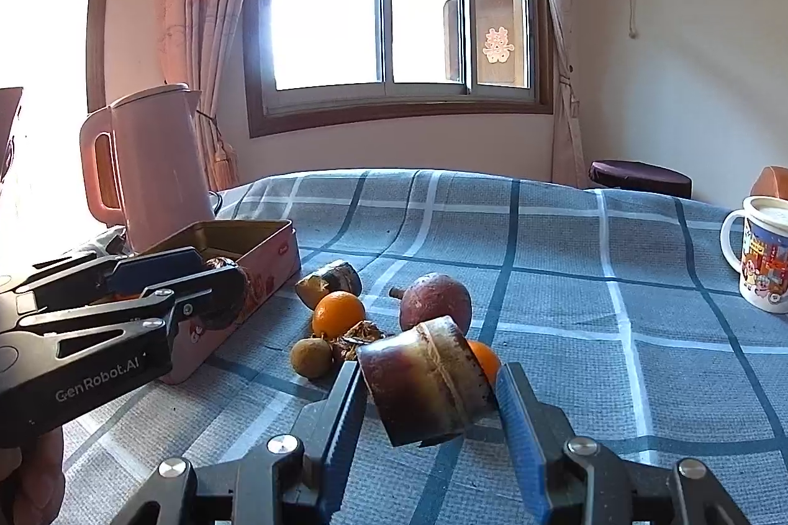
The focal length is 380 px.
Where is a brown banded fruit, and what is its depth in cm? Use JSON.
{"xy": [425, 383], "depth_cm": 10.6}
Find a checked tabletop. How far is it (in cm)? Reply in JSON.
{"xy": [705, 404], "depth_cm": 18.4}
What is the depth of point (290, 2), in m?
1.10
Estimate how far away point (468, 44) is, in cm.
169.5
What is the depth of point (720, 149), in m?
1.73
